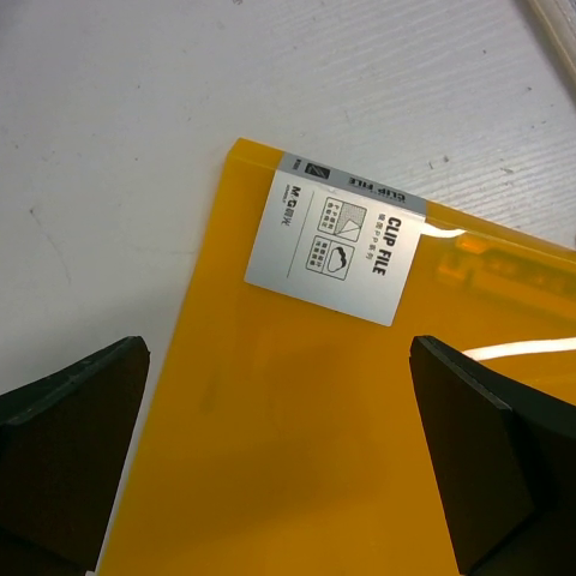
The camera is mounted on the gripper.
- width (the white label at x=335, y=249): 6.9 cm
